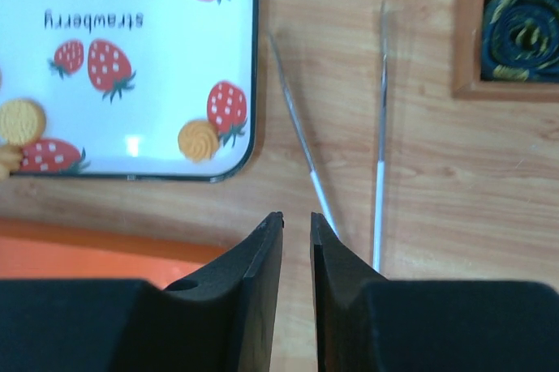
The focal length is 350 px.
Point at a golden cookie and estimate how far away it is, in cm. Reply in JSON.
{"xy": [20, 117], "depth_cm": 35.6}
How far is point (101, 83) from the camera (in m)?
0.357
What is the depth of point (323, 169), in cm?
34.6
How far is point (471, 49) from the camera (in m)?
0.292
